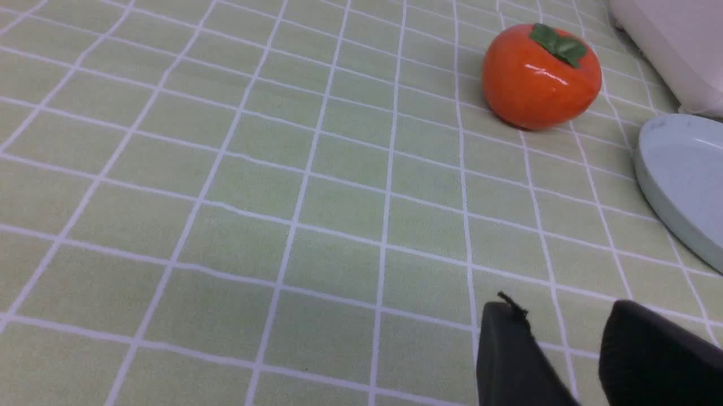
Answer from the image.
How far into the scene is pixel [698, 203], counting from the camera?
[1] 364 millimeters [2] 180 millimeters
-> 1
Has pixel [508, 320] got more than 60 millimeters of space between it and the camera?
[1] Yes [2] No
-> 1
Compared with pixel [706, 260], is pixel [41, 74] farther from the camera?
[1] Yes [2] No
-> 2
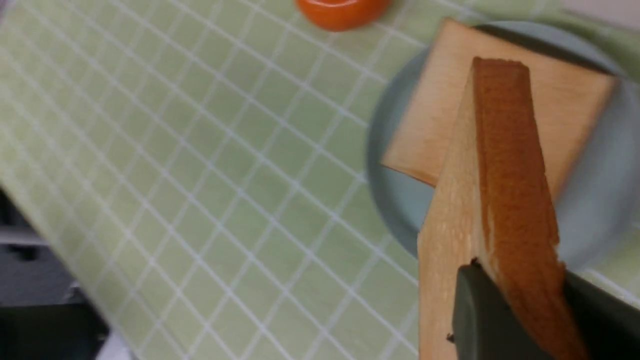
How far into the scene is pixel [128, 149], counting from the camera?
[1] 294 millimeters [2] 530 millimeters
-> 2
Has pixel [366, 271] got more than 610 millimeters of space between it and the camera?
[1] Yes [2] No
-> 2
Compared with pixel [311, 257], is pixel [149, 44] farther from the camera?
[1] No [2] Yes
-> 2
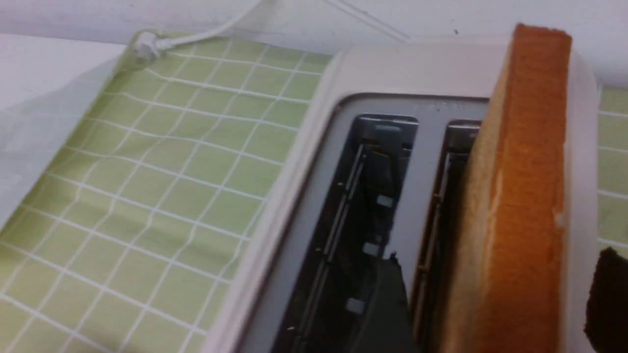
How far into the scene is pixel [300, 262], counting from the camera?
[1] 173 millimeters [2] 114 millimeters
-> 1
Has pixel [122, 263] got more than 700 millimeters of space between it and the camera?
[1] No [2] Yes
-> 1
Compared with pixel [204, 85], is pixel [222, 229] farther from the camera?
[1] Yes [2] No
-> 2
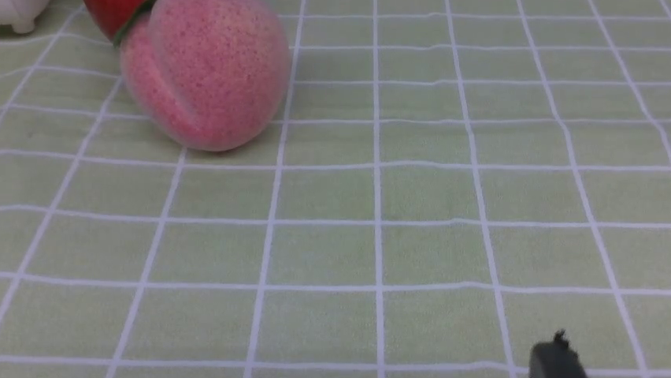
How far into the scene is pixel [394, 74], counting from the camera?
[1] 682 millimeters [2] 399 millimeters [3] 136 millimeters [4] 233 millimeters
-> 2
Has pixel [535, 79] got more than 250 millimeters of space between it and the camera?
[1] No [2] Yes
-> 2
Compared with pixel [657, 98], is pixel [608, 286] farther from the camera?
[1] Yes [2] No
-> 2
